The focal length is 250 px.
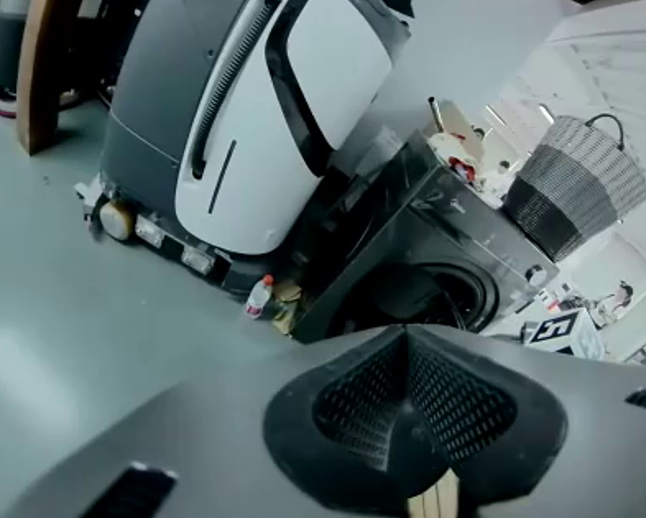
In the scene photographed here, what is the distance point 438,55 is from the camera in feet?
3.959

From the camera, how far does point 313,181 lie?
721 mm

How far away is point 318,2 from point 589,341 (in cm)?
71.4

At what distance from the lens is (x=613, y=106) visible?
1.156m

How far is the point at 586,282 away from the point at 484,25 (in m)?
5.354

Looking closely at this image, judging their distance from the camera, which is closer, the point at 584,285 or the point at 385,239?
the point at 385,239

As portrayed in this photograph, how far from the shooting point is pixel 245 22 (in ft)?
1.291

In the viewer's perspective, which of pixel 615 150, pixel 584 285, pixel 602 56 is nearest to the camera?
pixel 615 150

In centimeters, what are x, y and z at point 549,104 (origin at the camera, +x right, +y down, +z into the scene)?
(325.9, -221.5, 216.9)

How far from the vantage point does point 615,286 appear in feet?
9.154

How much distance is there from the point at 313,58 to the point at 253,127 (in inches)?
8.29

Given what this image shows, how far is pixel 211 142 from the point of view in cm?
57.9

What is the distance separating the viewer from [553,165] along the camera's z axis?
513mm

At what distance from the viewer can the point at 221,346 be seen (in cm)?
87.4

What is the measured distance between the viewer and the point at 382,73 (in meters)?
0.511

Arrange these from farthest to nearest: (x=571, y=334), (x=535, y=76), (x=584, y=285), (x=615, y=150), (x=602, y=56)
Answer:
1. (x=584, y=285)
2. (x=535, y=76)
3. (x=602, y=56)
4. (x=615, y=150)
5. (x=571, y=334)

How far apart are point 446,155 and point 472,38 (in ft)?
4.839

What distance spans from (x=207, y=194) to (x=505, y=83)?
2.059 m

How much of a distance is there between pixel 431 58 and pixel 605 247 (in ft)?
18.431

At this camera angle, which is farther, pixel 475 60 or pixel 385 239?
pixel 475 60

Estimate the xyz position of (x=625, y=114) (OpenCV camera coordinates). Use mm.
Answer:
(3210, -1443, 1077)

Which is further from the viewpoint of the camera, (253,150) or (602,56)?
(602,56)

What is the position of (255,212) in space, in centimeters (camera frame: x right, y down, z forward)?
(-19.6, -12.6, 72.7)
